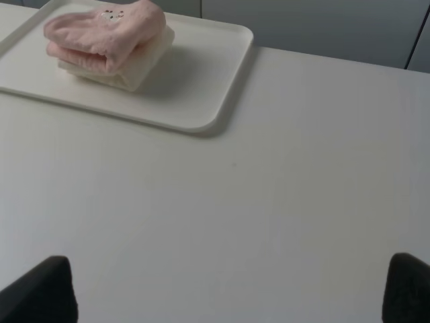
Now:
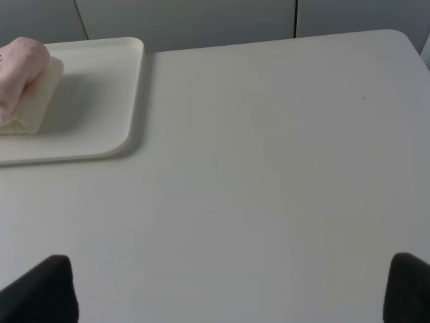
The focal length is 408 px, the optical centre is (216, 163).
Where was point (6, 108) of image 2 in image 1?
[115, 61]
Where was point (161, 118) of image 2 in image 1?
[250, 111]
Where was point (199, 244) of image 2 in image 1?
[253, 243]
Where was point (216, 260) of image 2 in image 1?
[264, 264]
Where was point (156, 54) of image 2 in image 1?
[262, 48]
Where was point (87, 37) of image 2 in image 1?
[202, 16]
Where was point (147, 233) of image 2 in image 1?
[206, 216]
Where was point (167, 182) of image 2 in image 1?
[239, 173]
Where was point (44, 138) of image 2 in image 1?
[138, 99]
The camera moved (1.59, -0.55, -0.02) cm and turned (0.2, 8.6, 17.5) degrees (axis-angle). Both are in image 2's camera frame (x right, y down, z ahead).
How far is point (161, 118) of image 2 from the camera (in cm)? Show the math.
In image 1: (250, 111)
Lens distortion: small
With the camera's turn undone = (250, 111) rotated by (-0.2, -8.6, -17.5) degrees = (173, 114)
Shift in x = 173 - 161 = 12 px
Pixels from centre = 173 - 216 = -43 px
Depth = (focal length × move right - pixels from centre × move ahead) / shift = (408 × 1.59 - (-43) × (-0.02)) / 12 = (648.72 - 0.86) / 12 = 647.86 / 12 = 54.0 cm
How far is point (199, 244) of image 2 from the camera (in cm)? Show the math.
In image 1: (253, 243)
Lens distortion: small
With the camera's turn undone = (253, 243) rotated by (-0.2, -8.6, -17.5) degrees = (215, 238)
Shift in x = 215 - 199 = 16 px
Pixels from centre = 215 - 216 = -1 px
Depth = (focal length × move right - pixels from centre × move ahead) / shift = (408 × 1.59 - (-1) × (-0.02)) / 16 = (648.72 - 0.02) / 16 = 648.7 / 16 = 40.5 cm
